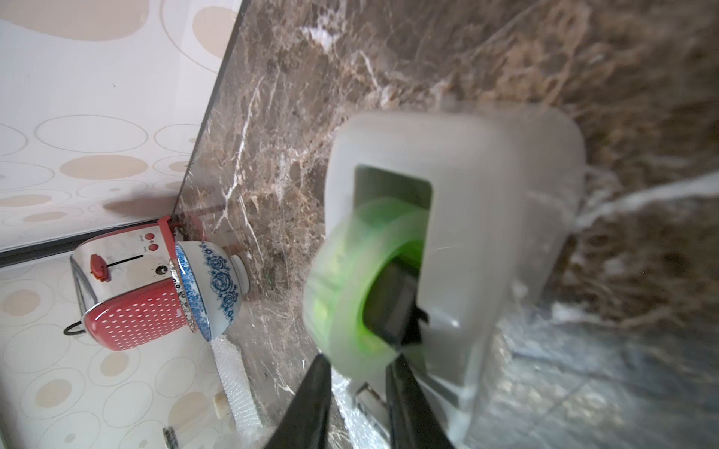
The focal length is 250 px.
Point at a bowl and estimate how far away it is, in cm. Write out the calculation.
Pixel: (213, 275)
Edges: (203, 241), (228, 326)
Size in the image = sqrt((228 - 203)^2 + (326 - 241)^2) = 89 px
True size ≈ 9.4 cm
Depth = focal length * true size / size in the image = 250 * 9.4 / 89 = 26.4 cm
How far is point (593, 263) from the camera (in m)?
0.073
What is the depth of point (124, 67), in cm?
24.7
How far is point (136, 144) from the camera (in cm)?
37.8
